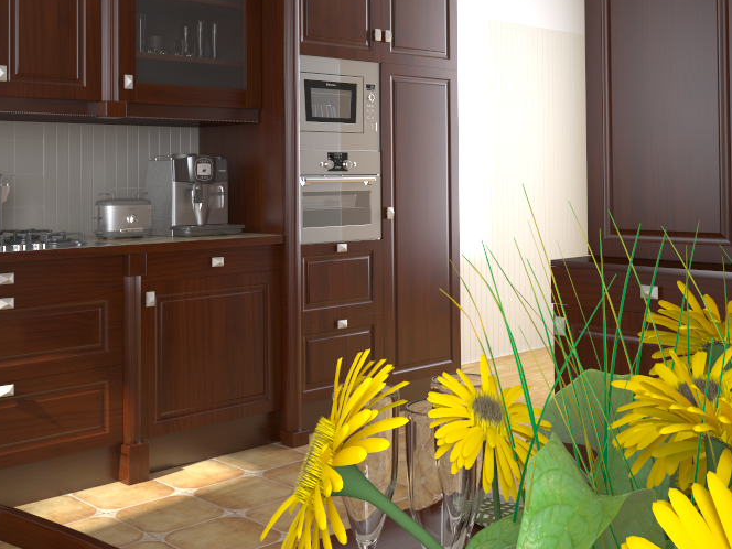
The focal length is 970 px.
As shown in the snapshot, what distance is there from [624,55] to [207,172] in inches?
69.3

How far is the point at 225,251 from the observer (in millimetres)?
3657

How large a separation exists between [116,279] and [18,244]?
0.35 metres

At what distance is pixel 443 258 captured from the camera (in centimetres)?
449

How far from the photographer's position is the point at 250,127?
3935mm

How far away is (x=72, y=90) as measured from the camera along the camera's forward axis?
3311mm

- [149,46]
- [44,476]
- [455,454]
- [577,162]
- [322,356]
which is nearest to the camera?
[455,454]

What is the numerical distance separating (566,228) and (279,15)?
2948 mm

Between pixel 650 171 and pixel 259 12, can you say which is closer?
pixel 650 171

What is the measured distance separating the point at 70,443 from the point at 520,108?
3.45 meters

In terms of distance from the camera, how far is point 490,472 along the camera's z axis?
0.40m

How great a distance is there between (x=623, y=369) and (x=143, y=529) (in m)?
1.47

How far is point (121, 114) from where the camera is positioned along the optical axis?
3397 millimetres

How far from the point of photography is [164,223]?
3794 millimetres

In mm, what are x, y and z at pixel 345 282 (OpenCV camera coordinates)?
(-84, 32, 4085)

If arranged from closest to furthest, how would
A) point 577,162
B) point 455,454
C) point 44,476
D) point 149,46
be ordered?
point 455,454 < point 44,476 < point 149,46 < point 577,162

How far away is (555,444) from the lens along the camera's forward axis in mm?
323

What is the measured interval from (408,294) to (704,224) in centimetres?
191

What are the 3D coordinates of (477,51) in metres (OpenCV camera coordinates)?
(0.64, -1.27, 5.44)

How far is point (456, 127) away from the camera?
4.50 m

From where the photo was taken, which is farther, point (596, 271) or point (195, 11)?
point (195, 11)

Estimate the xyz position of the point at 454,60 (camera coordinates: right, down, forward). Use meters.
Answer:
(0.41, -1.00, 4.46)

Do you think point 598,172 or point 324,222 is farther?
point 324,222
